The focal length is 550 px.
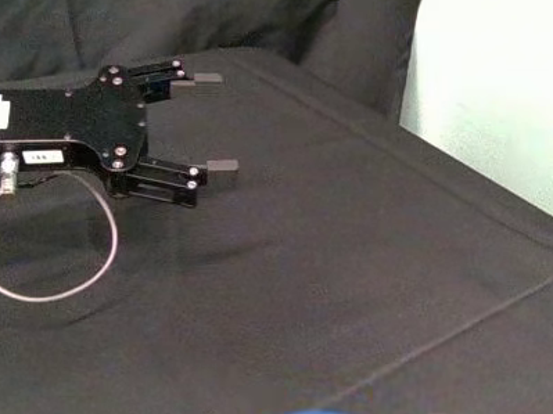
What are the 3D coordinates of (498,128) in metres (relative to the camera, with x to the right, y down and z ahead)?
(0.343, -0.121, 0.850)

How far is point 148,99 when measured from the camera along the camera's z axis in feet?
1.223

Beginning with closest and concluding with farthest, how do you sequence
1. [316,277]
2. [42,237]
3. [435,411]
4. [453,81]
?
[435,411]
[316,277]
[42,237]
[453,81]

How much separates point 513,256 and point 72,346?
0.335 meters

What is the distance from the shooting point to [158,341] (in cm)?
34.9

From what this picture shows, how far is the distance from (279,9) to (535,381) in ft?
2.161

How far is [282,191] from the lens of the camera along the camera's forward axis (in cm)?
50.5

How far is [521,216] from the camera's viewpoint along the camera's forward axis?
1.562 feet

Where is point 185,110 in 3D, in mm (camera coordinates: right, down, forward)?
(-106, -111, 652)

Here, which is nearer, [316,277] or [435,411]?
[435,411]

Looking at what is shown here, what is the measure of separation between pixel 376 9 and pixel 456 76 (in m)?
0.197

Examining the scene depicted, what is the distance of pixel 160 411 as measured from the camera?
30.4cm

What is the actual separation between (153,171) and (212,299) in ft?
0.360

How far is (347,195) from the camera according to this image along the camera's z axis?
502 mm

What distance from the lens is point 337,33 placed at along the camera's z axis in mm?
861

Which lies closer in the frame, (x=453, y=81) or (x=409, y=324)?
(x=409, y=324)

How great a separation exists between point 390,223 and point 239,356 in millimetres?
192

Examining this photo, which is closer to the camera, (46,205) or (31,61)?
(46,205)

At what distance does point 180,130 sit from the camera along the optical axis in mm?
606

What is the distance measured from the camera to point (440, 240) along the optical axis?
44.6cm

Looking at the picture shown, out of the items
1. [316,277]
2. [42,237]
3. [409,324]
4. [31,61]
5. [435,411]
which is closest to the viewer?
[435,411]

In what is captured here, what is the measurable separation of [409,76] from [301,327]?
744 mm

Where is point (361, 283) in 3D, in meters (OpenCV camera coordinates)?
(0.063, 0.057, 0.401)
